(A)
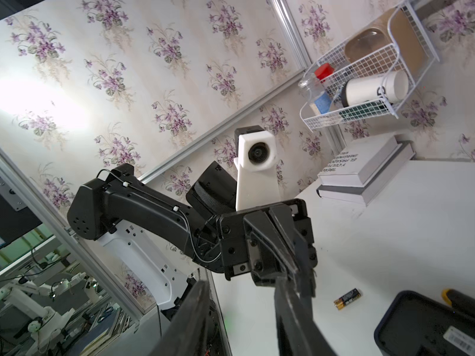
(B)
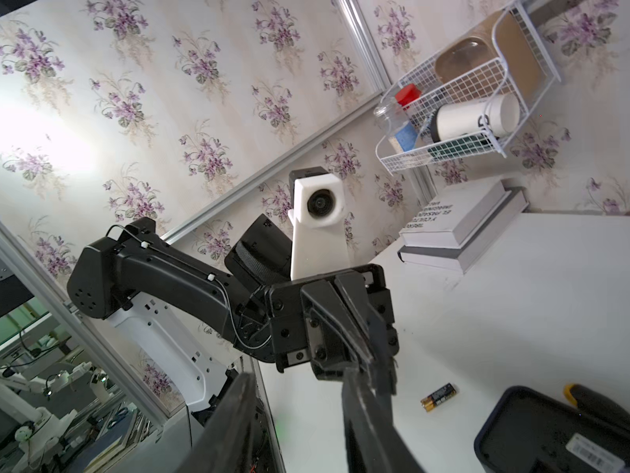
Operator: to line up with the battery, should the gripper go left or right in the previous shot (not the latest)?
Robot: right
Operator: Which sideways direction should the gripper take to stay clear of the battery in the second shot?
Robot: left
